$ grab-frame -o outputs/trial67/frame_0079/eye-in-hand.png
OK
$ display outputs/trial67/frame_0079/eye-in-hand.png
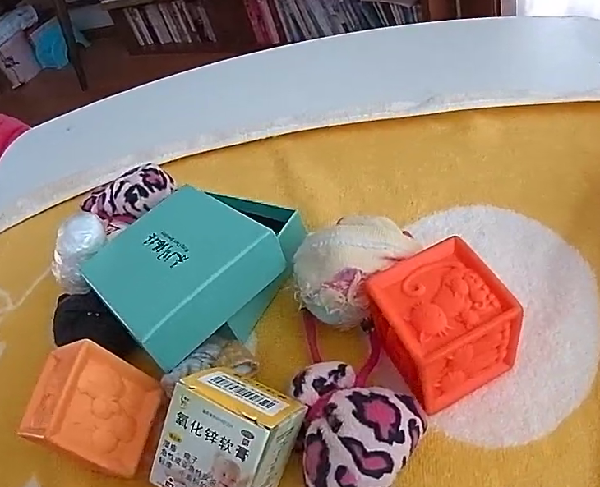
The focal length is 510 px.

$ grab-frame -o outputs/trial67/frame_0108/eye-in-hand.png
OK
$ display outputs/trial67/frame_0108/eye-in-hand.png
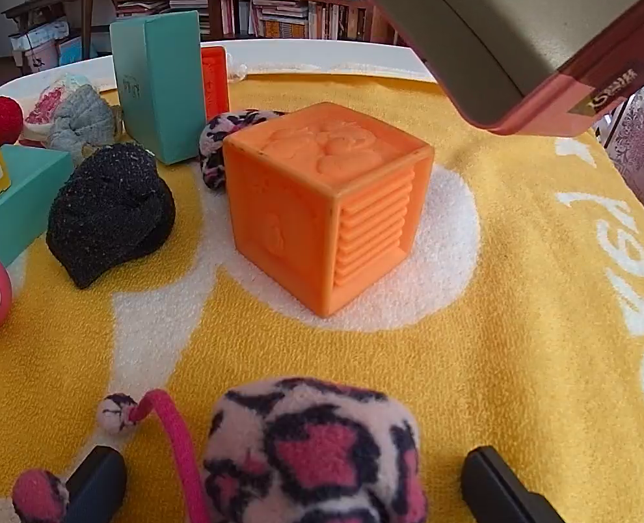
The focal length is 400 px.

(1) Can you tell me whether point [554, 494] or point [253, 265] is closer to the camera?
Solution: point [554, 494]
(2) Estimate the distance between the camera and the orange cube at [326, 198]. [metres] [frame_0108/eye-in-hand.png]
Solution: 0.118
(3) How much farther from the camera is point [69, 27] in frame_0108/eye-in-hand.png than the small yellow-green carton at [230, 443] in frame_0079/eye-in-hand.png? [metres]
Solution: 2.107
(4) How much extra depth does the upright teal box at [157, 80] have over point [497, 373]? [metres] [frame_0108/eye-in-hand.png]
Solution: 0.048
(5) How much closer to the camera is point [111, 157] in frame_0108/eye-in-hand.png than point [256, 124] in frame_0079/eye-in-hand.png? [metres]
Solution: 0.271
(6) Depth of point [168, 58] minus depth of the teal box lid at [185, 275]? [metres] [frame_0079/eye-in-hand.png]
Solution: 1.972
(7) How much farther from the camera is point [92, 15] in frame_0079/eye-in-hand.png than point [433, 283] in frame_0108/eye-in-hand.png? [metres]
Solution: 2.390
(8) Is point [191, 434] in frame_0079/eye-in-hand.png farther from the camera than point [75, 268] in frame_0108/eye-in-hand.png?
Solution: yes
